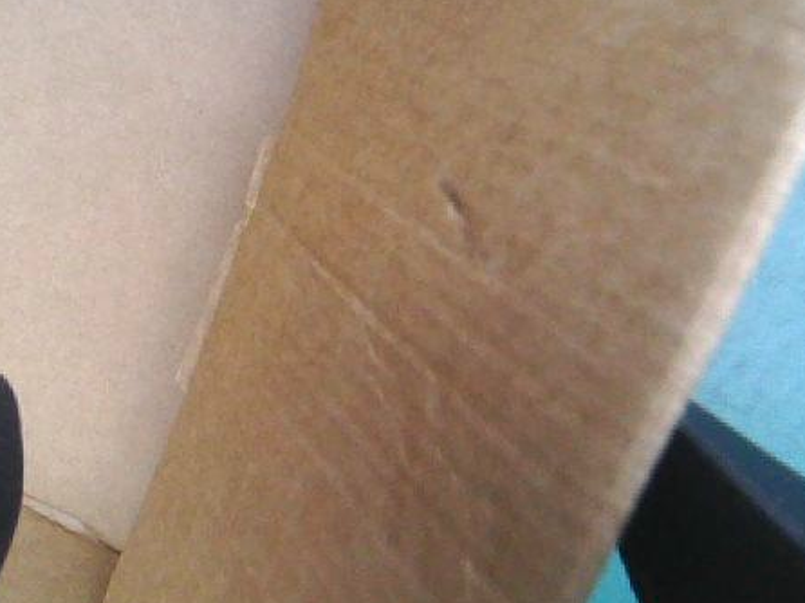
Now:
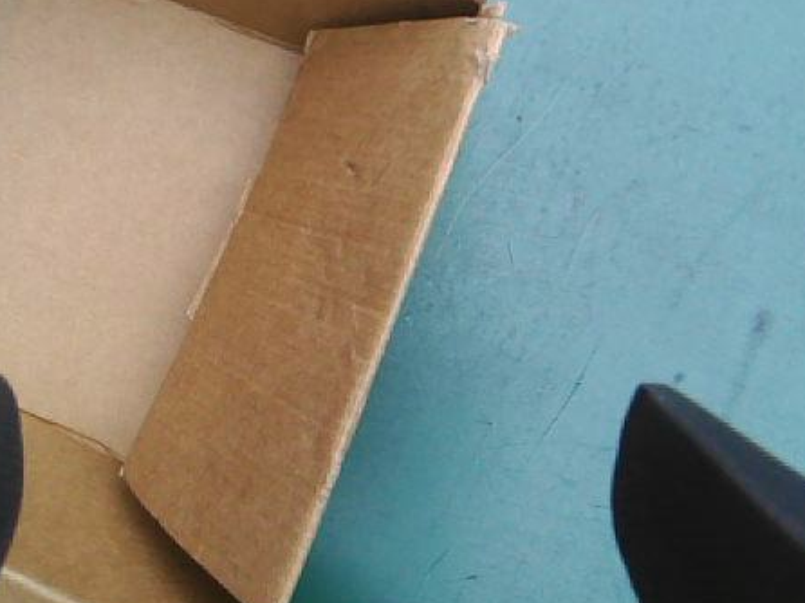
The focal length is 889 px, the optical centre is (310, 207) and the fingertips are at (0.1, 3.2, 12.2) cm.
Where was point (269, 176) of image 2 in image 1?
[295, 148]
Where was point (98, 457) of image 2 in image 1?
[74, 543]
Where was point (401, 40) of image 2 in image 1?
out of view
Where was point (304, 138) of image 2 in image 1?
[355, 88]
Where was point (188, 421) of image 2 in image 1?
out of view
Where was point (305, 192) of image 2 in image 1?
[362, 220]
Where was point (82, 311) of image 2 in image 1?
[20, 327]
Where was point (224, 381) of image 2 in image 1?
[230, 566]
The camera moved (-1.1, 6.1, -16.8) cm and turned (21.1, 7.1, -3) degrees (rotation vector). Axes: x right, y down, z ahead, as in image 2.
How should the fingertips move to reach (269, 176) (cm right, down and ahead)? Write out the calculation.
Same point in image 1: (295, 148)
Lens distortion: small
With the camera's turn undone = (295, 148) rotated by (-21.1, -7.1, 3) degrees = (174, 482)
Disparity in y = 482 - 176 = 306 px
Pixels from centre = 482 - 207 = 275 px
Depth = (focal length · move down - pixels from centre · move ahead) / disparity = (889 · 6.1 - 275 · (-16.8)) / 306 = (5422.9 - (-4620)) / 306 = 10042.9 / 306 = 32.8 cm
Right of the camera = (x - centre x) · depth / focal length = (269 - 310) · 32.8 / 889 = -1.5 cm
Down from the camera = (y - centre y) · depth / focal length = (176 - 207) · 32.8 / 889 = -1.1 cm
From the fingertips = (right, down, depth) - fingertips = (-1.5, -1.1, 32.8) - (0.1, 3.2, 12.2) = (-1.6, -4.3, 20.6) cm
Between the fingers? no
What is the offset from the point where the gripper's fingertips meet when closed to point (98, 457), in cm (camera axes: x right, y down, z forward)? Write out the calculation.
Same point in image 1: (74, 543)
Lens distortion: small
With the camera's turn undone = (74, 543) rotated by (-21.1, -7.1, 3) degrees = (-163, 1013)
Disparity in y = 1013 - 457 = 556 px
Pixels from centre = 1013 - 207 = 806 px
Depth = (focal length · move down - pixels from centre · move ahead) / disparity = (889 · 6.1 - 806 · (-16.8)) / 556 = (5422.9 - (-13540.8)) / 556 = 18963.7 / 556 = 34.1 cm
Right of the camera = (x - centre x) · depth / focal length = (98 - 310) · 34.1 / 889 = -8.1 cm
Down from the camera = (y - centre y) · depth / focal length = (457 - 207) · 34.1 / 889 = 9.6 cm
From the fingertips = (right, down, depth) - fingertips = (-8.1, 9.6, 34.1) - (0.1, 3.2, 12.2) = (-8.2, 6.4, 21.9) cm
Between the fingers? no
